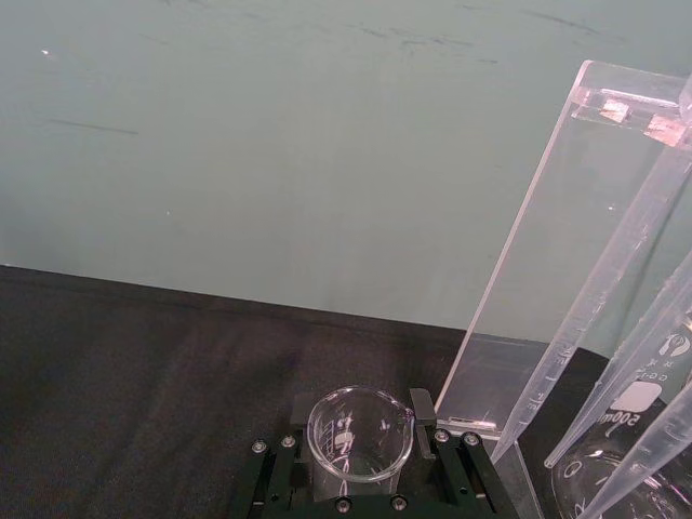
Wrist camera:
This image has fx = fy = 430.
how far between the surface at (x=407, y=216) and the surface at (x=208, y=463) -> 52.0 centimeters.
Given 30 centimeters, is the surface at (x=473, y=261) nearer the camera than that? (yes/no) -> No.
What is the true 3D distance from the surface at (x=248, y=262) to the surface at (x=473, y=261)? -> 38.0 centimeters.
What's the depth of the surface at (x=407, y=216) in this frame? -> 66.6 centimeters.
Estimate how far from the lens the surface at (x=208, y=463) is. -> 20.1 centimeters.
